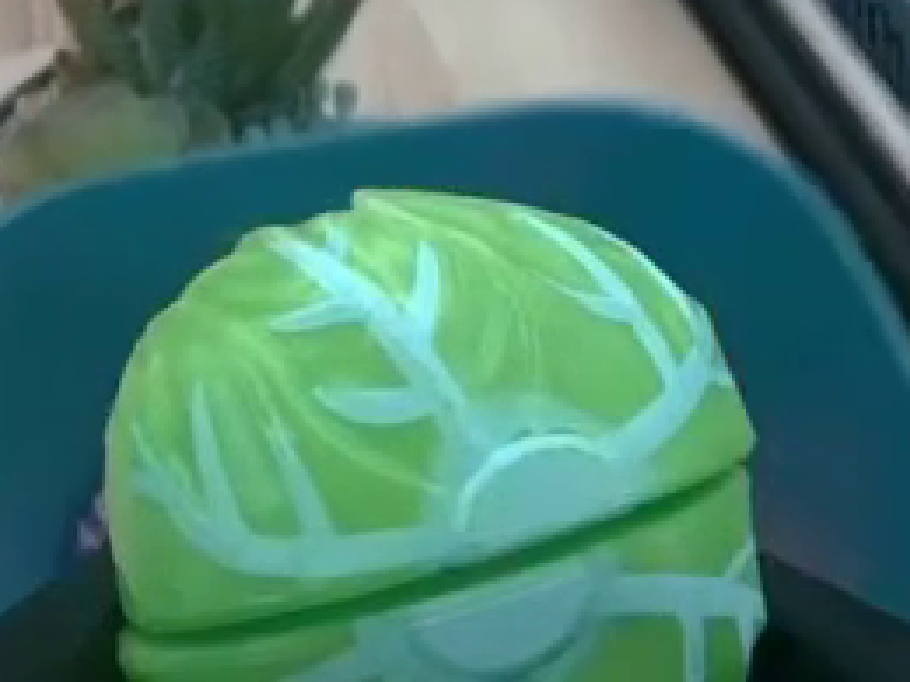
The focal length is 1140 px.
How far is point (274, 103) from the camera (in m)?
0.304
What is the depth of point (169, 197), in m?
0.235
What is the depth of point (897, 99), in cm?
37.6
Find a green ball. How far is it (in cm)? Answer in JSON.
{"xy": [425, 386], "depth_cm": 7.5}
